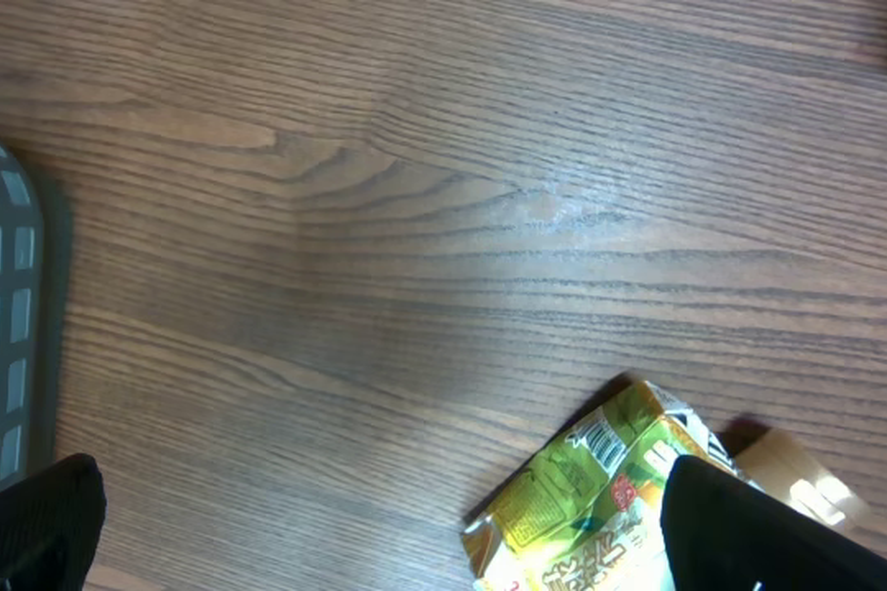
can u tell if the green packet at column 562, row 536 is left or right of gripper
right
